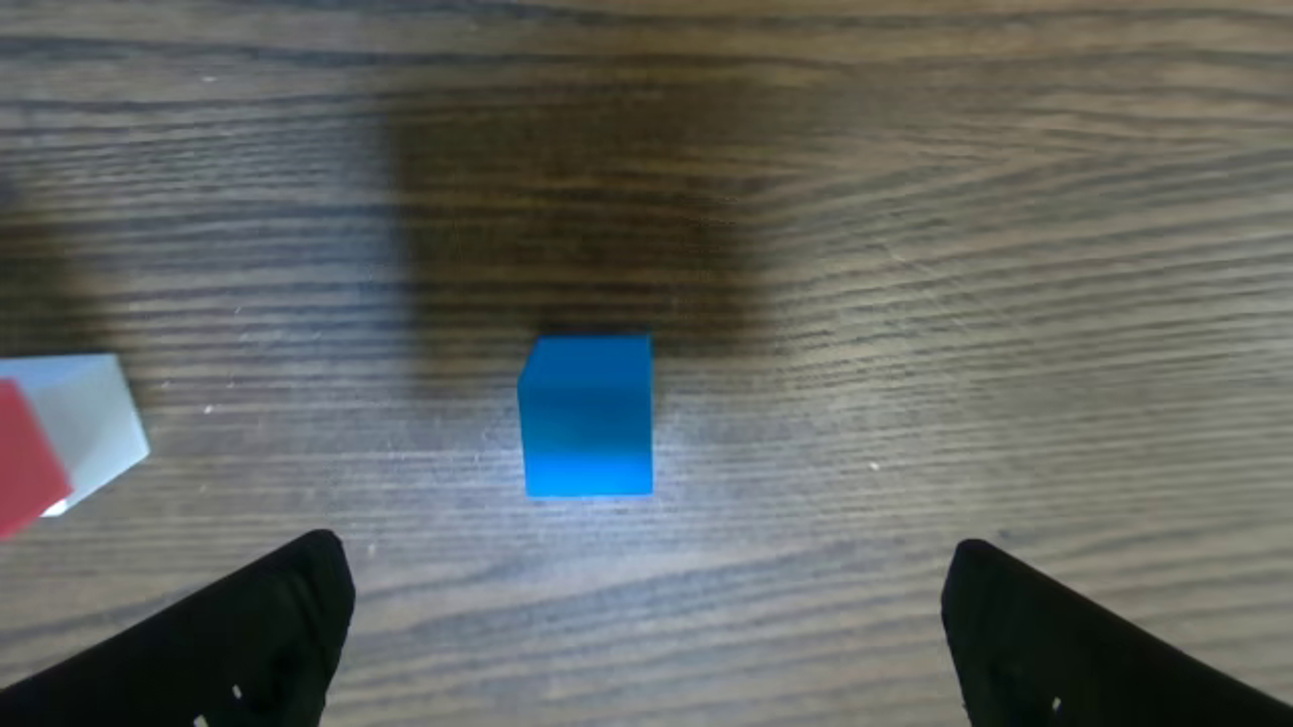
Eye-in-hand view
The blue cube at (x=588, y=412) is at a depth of 13 centimeters.
